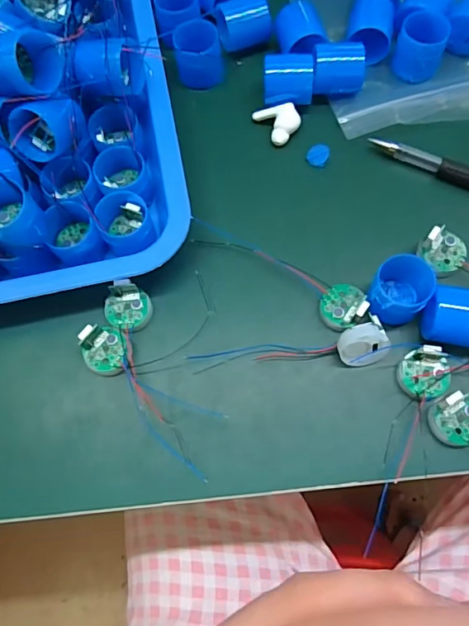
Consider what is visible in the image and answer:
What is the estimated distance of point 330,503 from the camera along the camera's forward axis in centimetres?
82.8

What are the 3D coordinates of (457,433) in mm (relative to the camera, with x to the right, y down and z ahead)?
(111, 60, 240)

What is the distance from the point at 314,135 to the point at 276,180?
0.038m

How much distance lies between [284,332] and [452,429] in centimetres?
9.9

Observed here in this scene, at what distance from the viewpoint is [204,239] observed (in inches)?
11.41

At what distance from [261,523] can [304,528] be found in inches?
2.02

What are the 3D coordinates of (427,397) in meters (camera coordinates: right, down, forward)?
(0.099, 0.043, 0.248)

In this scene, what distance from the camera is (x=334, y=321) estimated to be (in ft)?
0.863

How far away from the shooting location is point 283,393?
0.260m

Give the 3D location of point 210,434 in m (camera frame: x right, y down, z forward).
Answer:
(-0.013, 0.063, 0.251)

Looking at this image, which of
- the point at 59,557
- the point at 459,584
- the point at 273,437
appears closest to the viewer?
the point at 273,437

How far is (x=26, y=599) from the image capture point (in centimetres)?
96.9

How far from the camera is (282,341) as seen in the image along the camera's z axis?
0.895 feet

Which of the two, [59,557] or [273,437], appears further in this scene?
[59,557]

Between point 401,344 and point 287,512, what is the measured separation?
0.265 m

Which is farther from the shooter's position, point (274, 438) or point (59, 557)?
point (59, 557)

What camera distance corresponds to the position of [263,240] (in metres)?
0.295

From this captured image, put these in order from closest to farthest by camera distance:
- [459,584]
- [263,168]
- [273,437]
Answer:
[273,437] → [263,168] → [459,584]

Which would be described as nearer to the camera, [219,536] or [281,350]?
[281,350]

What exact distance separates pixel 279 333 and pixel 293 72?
0.526 feet

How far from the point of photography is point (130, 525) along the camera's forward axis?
17.90 inches

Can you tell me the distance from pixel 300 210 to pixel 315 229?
16 millimetres

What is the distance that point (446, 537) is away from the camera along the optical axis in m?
0.466
